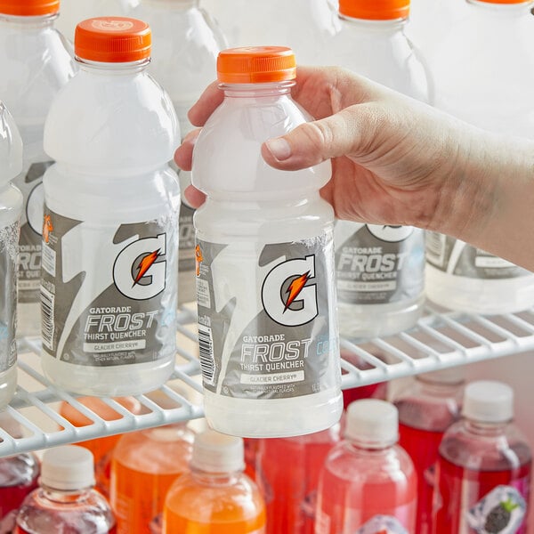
How far back from the lens is the white bottle cap at (x=68, y=468)?
[A] 393 cm
[B] 206 cm
[C] 108 cm
Answer:
[C]
How far back from the lens is the bottle base at (x=273, y=414)?
[A] 54 cm
[B] 31 cm
[C] 161 cm
[D] 93 cm
Answer:
[D]
How far back from the lens is the orange bottle cap at (x=256, y=65)?
[A] 89 cm
[B] 43 cm
Answer:
[A]
How far back from the lens is the gatorade bottle at (x=264, y=262)?
[A] 91 cm
[B] 60 cm
[C] 39 cm
Answer:
[A]
How far back from the lens is point (x=156, y=252)?
[A] 63 cm
[B] 95 cm
[C] 145 cm
Answer:
[B]
How far back from the lens is the bottle label at (x=267, y=317)?
[A] 247 cm
[B] 92 cm
[C] 151 cm
Answer:
[B]
